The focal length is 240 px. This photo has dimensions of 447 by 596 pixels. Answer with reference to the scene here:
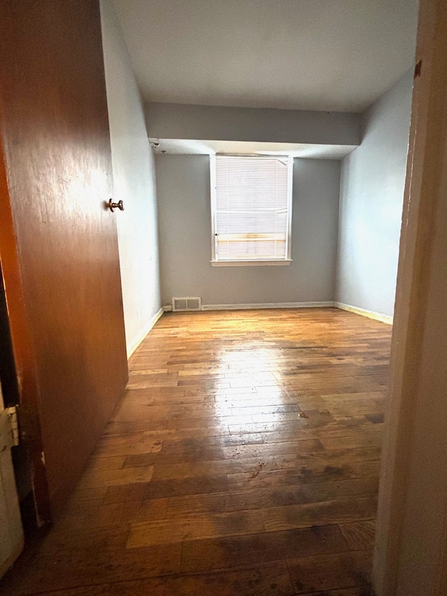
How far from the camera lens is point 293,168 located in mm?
3793

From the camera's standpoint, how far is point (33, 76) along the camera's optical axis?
2.39 ft

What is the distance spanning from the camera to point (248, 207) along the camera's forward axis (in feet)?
12.6

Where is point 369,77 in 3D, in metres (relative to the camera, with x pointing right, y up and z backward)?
(1.67, 2.53, -2.76)

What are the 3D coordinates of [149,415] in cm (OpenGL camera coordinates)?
(-40, -64, -131)

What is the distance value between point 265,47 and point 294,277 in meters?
2.81

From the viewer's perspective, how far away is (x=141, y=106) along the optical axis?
2.78m

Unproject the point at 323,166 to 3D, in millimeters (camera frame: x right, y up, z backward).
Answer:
(1603, 2101, -3855)

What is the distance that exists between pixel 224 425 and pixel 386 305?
9.24 ft

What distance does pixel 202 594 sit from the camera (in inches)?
23.9

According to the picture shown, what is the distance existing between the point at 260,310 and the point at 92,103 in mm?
3241

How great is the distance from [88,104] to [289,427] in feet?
5.90

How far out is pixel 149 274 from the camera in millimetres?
3039

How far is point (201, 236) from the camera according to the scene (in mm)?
3811

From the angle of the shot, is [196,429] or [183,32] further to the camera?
[183,32]

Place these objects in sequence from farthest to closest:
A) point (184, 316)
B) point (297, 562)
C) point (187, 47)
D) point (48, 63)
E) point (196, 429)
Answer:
point (184, 316) > point (187, 47) > point (196, 429) > point (48, 63) > point (297, 562)

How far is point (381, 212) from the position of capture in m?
3.10

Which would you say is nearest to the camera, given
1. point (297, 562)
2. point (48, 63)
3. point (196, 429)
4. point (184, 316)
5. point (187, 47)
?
point (297, 562)

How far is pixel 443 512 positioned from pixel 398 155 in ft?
11.8

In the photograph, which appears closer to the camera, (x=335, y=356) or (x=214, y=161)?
(x=335, y=356)

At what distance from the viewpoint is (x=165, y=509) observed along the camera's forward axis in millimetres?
814

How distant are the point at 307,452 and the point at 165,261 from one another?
3266 mm

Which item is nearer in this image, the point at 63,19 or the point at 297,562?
the point at 297,562
